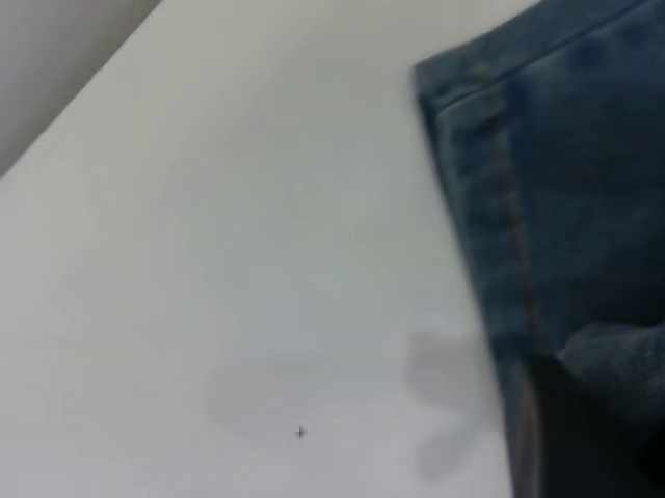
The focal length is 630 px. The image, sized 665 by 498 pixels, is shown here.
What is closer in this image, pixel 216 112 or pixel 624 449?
pixel 624 449

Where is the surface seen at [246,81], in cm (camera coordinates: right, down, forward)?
(-3.2, -6.1, 22.1)

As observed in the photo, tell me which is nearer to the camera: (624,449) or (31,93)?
(624,449)

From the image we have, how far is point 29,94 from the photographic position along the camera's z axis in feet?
0.943

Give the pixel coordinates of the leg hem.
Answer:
(454, 83)

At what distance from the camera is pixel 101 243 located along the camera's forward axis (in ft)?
0.842

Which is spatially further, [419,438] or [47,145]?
[47,145]

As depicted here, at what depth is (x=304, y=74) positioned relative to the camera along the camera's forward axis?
0.690ft

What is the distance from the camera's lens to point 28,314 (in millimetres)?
268

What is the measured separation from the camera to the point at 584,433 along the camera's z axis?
97mm

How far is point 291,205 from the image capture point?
0.212 metres

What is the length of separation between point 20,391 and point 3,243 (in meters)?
0.064

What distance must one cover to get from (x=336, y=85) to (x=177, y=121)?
0.069 metres

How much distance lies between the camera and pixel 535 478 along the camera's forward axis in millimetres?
113

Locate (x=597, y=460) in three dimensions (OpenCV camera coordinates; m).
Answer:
(0.036, 0.028, 0.089)

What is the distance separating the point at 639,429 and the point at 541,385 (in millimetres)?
18

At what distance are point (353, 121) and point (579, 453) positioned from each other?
0.135 metres

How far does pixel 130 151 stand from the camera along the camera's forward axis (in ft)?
0.823
